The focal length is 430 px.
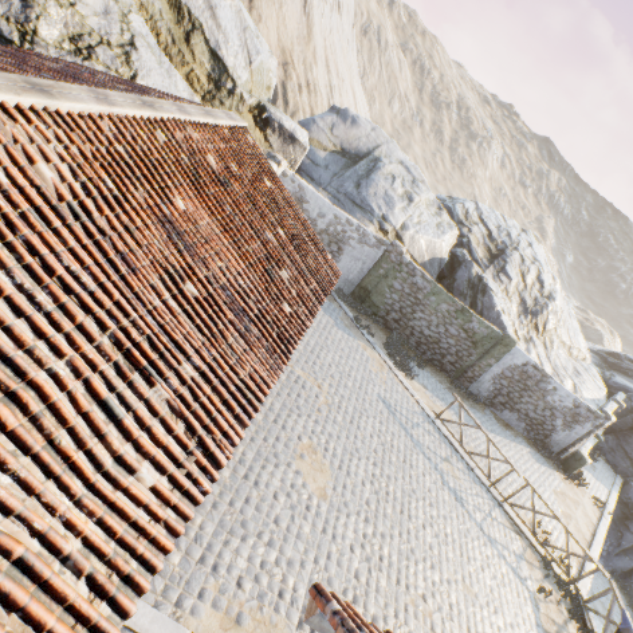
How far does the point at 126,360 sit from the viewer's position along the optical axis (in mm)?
4191

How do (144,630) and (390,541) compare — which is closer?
(144,630)

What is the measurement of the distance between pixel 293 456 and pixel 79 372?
6836 mm

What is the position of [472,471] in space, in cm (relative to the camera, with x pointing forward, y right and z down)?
(1425, 540, 539)

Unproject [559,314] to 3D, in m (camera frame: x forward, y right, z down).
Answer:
(29.03, 16.55, 0.00)

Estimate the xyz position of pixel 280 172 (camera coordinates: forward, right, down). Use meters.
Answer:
(16.93, -1.33, -5.34)

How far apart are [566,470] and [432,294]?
34.8 ft

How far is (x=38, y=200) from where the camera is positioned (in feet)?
13.9

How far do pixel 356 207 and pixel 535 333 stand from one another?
13938 millimetres

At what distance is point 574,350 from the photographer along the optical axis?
30.3 metres

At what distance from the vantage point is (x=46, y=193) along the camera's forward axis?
439 centimetres

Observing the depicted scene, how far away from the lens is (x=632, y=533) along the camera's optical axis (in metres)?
22.2

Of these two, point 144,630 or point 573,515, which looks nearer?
point 144,630

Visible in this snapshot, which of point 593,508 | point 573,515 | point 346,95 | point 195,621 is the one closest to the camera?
point 195,621

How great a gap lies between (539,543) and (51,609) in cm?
1456

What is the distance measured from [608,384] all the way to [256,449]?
30.5 metres

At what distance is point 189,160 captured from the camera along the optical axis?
291 inches

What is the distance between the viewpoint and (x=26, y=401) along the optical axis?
316cm

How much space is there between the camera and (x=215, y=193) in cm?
751

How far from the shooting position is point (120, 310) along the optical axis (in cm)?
443

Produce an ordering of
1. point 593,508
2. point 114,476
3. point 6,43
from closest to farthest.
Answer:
point 114,476 → point 6,43 → point 593,508

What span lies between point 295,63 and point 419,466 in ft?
114
